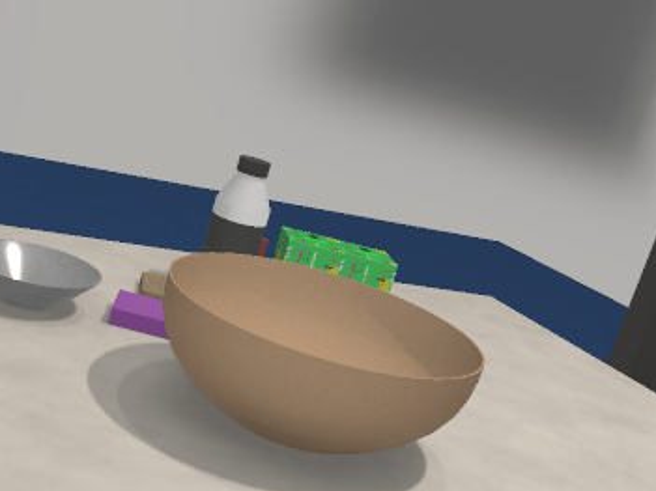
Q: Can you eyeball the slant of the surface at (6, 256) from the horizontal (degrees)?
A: around 45 deg
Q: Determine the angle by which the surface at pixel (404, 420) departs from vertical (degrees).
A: around 20 deg
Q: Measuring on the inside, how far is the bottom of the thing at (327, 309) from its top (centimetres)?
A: around 8.6 cm
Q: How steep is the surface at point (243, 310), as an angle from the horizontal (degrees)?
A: around 59 deg
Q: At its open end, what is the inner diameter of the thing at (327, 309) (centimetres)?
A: around 22.9 cm
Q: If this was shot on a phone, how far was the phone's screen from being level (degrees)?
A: around 79 deg
